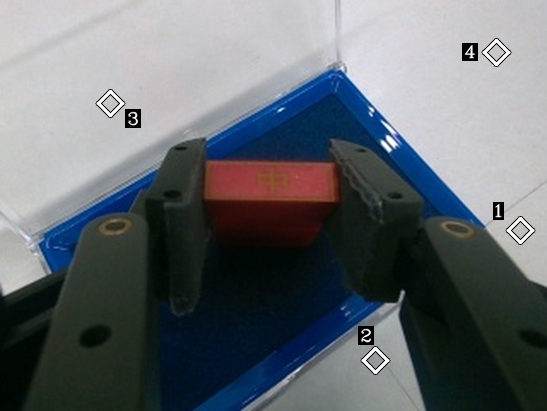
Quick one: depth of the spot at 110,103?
16.0 centimetres
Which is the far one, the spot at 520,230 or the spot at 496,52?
the spot at 496,52
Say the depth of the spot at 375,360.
13.2 centimetres
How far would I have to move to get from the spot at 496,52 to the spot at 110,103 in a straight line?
18.1 centimetres
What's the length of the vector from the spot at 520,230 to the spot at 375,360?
7.8 centimetres
